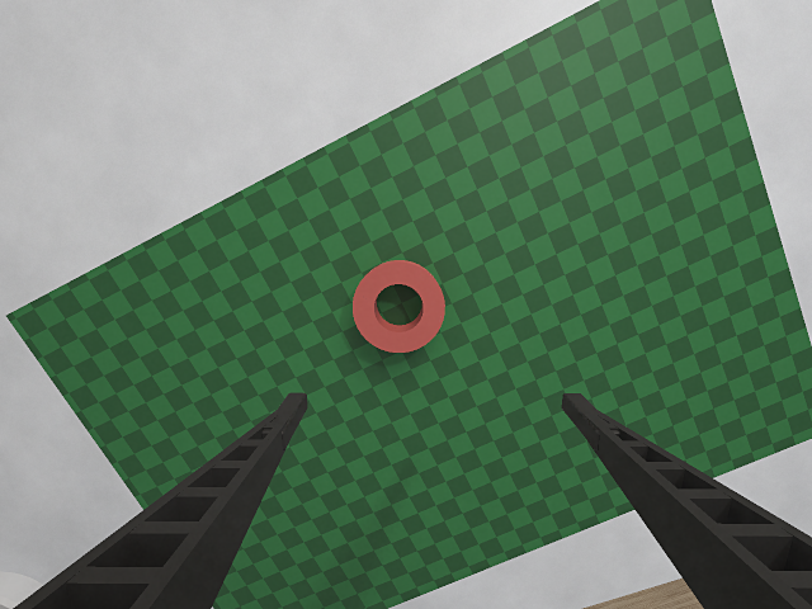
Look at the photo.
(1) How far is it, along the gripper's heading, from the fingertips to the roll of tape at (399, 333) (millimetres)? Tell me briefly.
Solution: 91 mm or so.
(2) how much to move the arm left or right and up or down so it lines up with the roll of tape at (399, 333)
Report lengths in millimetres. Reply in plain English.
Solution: 17 mm left and 0 mm up to line up with the roll of tape at (399, 333).
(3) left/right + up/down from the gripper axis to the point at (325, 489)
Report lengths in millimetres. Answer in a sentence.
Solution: I'd say 75 mm left and 131 mm down.
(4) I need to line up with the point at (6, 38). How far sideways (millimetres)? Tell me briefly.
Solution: Roughly 259 mm left.
